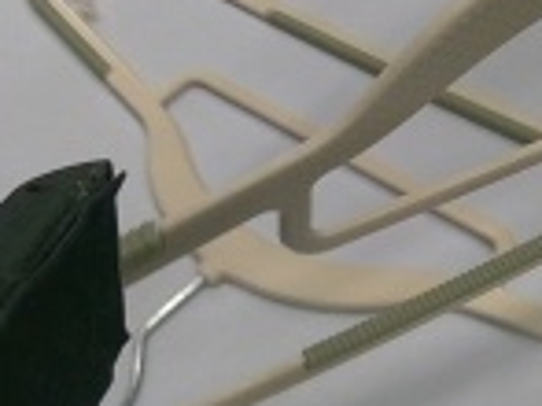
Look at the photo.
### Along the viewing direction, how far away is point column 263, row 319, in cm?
~25.6 cm.

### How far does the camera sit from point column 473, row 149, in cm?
~29.8 cm.

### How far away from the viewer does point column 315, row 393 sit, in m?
~0.238 m.

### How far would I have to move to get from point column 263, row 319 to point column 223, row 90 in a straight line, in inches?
~4.3 in.

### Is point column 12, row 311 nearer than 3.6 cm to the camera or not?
No.

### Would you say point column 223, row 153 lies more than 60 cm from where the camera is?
No.

